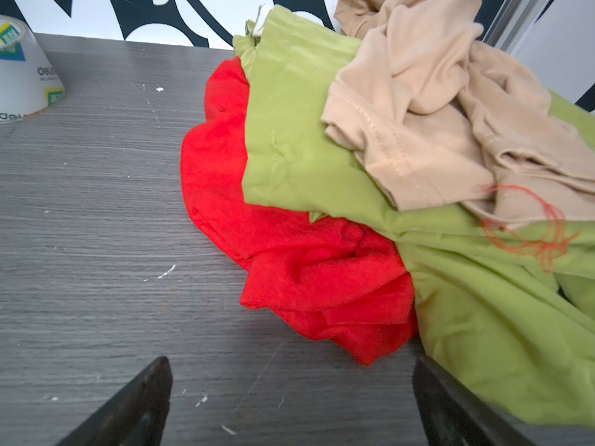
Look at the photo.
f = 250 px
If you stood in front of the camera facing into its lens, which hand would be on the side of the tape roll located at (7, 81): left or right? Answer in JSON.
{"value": "right"}
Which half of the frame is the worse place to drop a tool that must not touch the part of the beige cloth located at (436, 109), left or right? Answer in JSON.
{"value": "right"}
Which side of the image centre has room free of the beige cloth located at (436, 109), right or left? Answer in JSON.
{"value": "left"}
